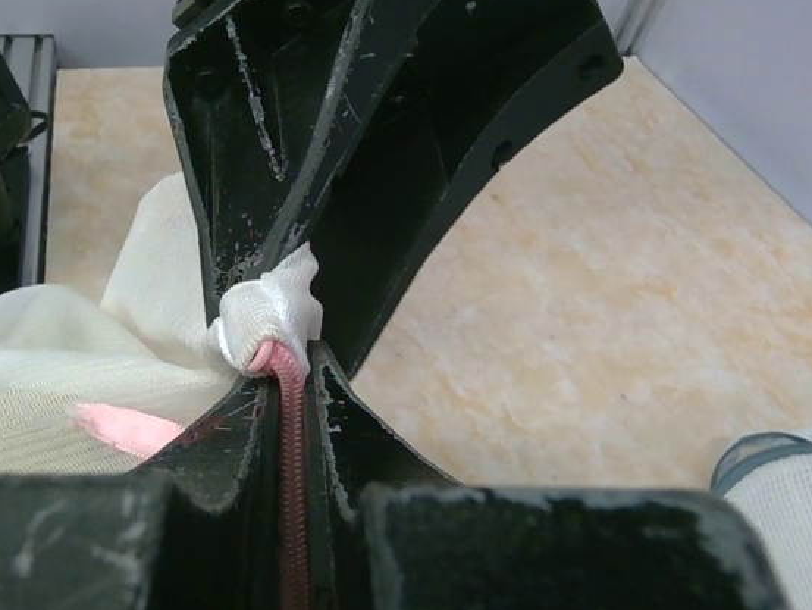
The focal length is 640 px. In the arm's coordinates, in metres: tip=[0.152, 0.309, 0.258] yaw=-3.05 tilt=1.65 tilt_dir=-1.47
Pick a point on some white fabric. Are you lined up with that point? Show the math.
White fabric: at (50, 353)
Where the gripper would land if lowered straight down: (296, 356)
Gap right in the picture ≈ -0.065 m
Gap up in the picture ≈ 0.016 m
Picture right, in the arm's axes = (cos(yaw), sin(yaw)) = (cos(-3.05), sin(-3.05)) = (-0.996, -0.091)
Picture up, in the arm's axes = (-sin(yaw), cos(yaw)) = (0.091, -0.996)
Move = gap right · picture right + gap up · picture up = -0.065 · (-0.996, -0.091) + 0.016 · (0.091, -0.996) = (0.066, -0.010) m
New position = tip + move = (0.152, 0.309) + (0.066, -0.010) = (0.218, 0.299) m
Distance to move = √(0.066² + (-0.010)²) = 0.067 m
Lined up (within 0.02 m)? 0.067 ≥ 0.02, so no
